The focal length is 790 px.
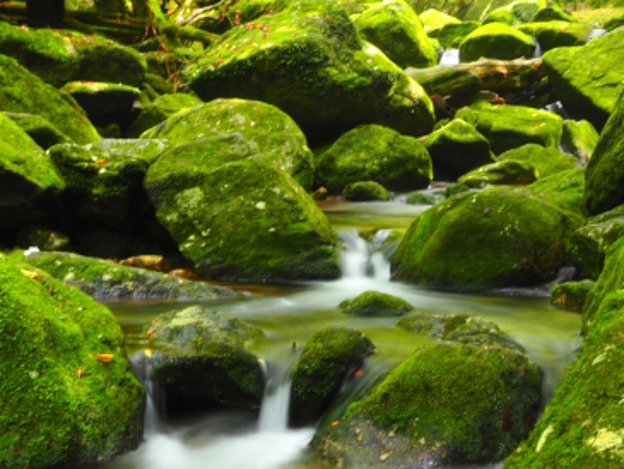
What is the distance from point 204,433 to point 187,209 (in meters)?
3.57

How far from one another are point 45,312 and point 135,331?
5.33ft

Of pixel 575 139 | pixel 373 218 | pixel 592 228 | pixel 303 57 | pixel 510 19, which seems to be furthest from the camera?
pixel 510 19

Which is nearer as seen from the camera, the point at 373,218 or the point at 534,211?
the point at 534,211

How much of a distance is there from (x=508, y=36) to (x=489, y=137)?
7161mm

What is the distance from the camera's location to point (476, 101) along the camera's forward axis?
19058 millimetres

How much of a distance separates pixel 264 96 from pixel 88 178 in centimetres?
569

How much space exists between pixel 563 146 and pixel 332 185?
17.9 ft

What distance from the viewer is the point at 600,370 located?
2.19 m

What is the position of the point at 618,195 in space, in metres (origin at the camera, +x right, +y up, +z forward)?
(3.08, 0.39, 7.95)

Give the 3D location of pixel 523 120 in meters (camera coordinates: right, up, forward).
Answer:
(4.27, 2.29, 15.94)

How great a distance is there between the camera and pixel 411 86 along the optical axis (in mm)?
15057

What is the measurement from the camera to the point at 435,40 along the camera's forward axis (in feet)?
88.4

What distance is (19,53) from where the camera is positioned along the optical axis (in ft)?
41.5

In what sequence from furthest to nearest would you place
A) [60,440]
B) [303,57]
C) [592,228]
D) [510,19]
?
[510,19]
[303,57]
[592,228]
[60,440]

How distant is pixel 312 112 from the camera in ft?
44.9

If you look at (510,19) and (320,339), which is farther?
(510,19)

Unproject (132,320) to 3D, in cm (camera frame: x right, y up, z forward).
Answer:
(-147, -71, 641)

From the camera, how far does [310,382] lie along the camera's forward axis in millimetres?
5031

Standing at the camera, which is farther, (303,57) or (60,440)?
(303,57)

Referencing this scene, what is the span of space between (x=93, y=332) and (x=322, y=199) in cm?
847

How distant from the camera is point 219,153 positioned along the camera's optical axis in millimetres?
8529

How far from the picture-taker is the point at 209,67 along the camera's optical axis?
528 inches
